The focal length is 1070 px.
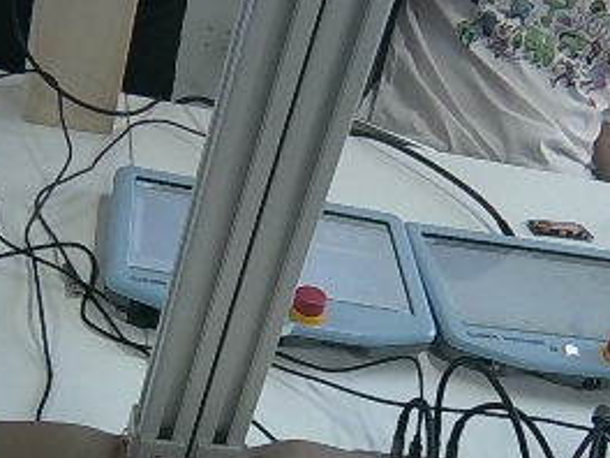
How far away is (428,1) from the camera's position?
5.753ft

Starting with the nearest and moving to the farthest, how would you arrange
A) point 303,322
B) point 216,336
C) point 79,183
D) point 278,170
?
1. point 278,170
2. point 216,336
3. point 303,322
4. point 79,183

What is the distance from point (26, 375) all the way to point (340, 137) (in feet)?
1.340

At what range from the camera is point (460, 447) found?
0.865 metres

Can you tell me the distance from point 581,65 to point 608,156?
0.158 metres

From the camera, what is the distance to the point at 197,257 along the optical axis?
1.801 feet

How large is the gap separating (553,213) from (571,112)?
0.444 metres

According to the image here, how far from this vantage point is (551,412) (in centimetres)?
95.7

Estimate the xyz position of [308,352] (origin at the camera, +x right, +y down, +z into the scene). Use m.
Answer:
(0.003, 0.107, 0.927)

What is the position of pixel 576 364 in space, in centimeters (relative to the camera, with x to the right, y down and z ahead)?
(25.0, 12.4, 98.3)

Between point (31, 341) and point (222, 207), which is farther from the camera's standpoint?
point (31, 341)

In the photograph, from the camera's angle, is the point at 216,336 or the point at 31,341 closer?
the point at 216,336

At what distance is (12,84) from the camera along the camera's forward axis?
1221mm

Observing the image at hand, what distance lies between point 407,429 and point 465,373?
0.151 metres

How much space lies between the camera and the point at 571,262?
116.2 centimetres

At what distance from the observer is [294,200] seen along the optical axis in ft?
1.757

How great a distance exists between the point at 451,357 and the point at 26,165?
0.460m

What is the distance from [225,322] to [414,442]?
0.944 ft

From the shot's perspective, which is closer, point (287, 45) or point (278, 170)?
point (287, 45)

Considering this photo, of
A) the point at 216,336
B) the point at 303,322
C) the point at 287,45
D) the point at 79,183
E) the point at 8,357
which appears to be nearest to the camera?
the point at 287,45

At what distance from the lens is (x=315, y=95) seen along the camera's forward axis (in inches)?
20.02

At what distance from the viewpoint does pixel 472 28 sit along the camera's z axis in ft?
5.644

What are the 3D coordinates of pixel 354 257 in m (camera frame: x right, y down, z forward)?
(0.048, 0.028, 1.037)
